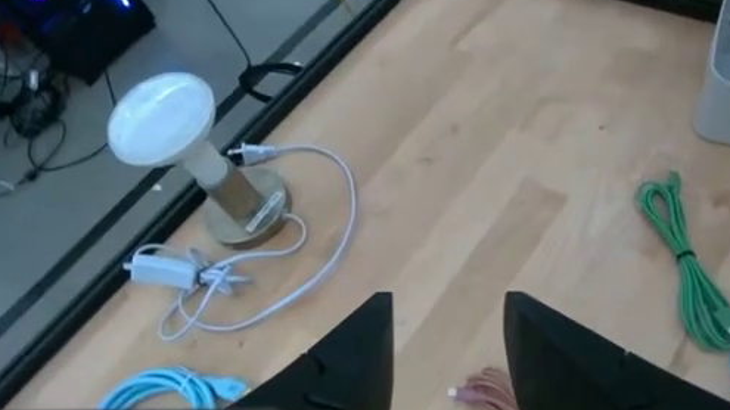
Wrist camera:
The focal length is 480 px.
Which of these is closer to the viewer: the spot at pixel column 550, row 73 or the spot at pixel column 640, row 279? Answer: the spot at pixel column 640, row 279
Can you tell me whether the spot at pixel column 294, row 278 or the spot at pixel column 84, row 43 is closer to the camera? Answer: the spot at pixel column 294, row 278
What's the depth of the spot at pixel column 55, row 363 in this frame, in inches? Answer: 20.1in
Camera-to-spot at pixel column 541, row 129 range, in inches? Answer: 19.9in
